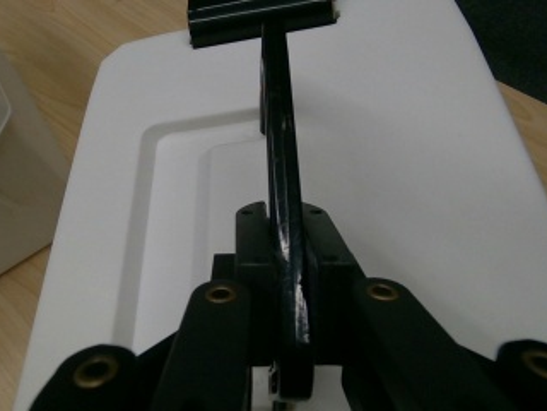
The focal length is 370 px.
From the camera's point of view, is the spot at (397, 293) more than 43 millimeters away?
Yep
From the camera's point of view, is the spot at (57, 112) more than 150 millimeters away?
Yep
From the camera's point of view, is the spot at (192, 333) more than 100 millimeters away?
Nope
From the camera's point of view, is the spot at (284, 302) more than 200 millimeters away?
Nope
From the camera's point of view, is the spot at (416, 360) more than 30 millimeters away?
Yep
